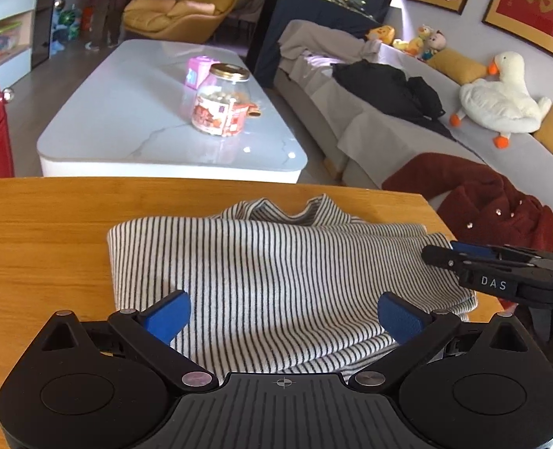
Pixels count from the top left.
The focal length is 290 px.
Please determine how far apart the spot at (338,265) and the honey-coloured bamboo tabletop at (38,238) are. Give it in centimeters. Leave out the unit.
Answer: 23.4
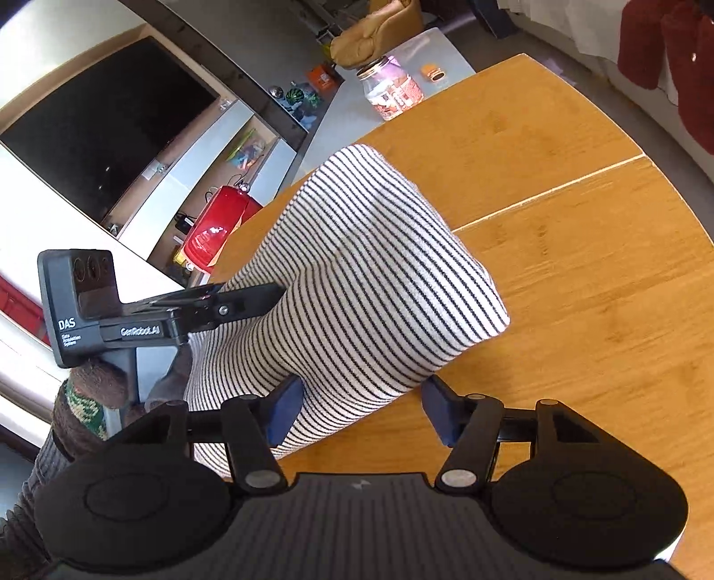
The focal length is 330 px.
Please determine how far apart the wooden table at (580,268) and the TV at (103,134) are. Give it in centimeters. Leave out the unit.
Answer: 232.2
